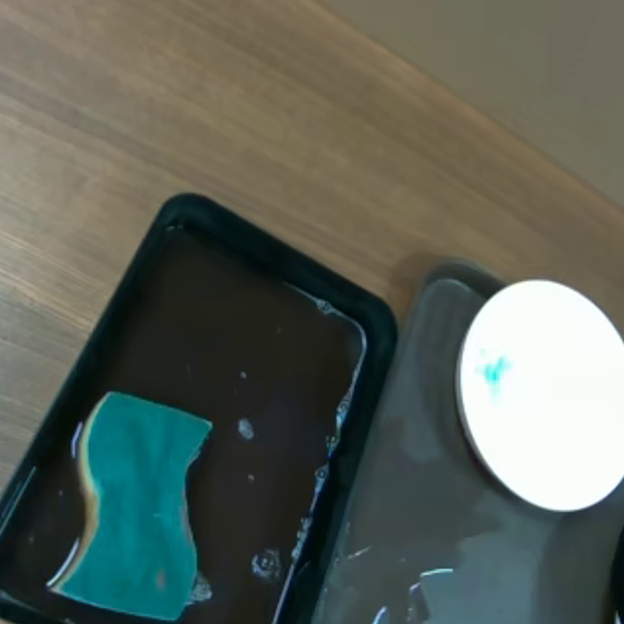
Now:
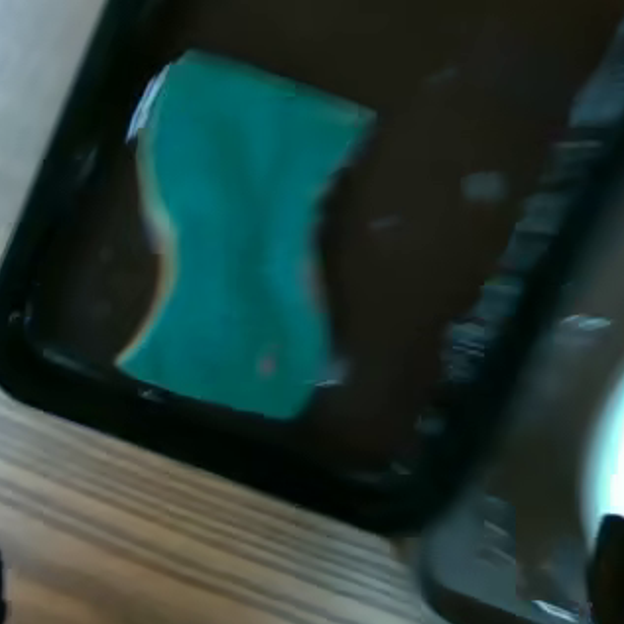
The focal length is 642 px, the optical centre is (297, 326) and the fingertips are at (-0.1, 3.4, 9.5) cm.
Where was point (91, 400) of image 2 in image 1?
[28, 617]
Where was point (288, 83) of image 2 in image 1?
[169, 406]
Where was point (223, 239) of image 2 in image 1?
[131, 497]
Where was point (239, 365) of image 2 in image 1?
[141, 581]
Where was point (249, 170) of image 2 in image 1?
[147, 455]
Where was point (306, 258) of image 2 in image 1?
[184, 507]
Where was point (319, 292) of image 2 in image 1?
[190, 532]
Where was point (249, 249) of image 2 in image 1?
[147, 502]
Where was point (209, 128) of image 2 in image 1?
[126, 429]
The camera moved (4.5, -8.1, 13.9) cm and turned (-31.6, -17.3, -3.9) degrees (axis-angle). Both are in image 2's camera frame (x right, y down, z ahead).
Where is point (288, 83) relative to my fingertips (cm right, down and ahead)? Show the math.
Same point in image 1: (169, 406)
Lens distortion: small
Corrected for the turn = (169, 406) rotated by (31.6, 17.3, 3.9) degrees = (375, 29)
Disparity in x = 375 - 288 = 87 px
Pixels from centre = 375 - 297 = 78 px
Depth = (focal length * move right - pixels from centre * move ahead) / disparity = (642 * 4.5 - 78 * 13.9) / 87 = (2889 - 1084.2) / 87 = 1804.8 / 87 = 20.7 cm
Right of the camera = (x - centre x) * depth / focal length = (288 - 297) * 20.7 / 642 = -0.3 cm
Down from the camera = (y - centre y) * depth / focal length = (83 - 326) * 20.7 / 642 = -7.8 cm
Offset = (right, down, depth) - fingertips = (-0.3, -7.8, 20.7) - (-0.1, 3.4, 9.5) = (-0.2, -11.2, 11.2) cm
Would the fingertips close on that exact spot? no
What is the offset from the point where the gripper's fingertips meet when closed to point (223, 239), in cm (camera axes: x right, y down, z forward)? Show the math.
Same point in image 1: (131, 497)
Lens distortion: small
Corrected for the turn = (131, 497) rotated by (31.6, 17.3, 3.9) degrees = (334, 126)
Disparity in y = 126 - 239 = -113 px
Pixels from centre = 126 - 326 = -200 px
Depth = (focal length * move down - pixels from centre * move ahead) / disparity = (642 * (-8.1) - (-200) * 13.9) / (-113) = (-5200.2 - (-2780)) / (-113) = -2420.2 / (-113) = 21.4 cm
Right of the camera = (x - centre x) * depth / focal length = (223 - 297) * 21.4 / 642 = -2.5 cm
Down from the camera = (y - centre y) * depth / focal length = (239 - 326) * 21.4 / 642 = -2.9 cm
Offset = (right, down, depth) - fingertips = (-2.5, -2.9, 21.4) - (-0.1, 3.4, 9.5) = (-2.4, -6.3, 11.9) cm
Would the fingertips close on that exact spot? no
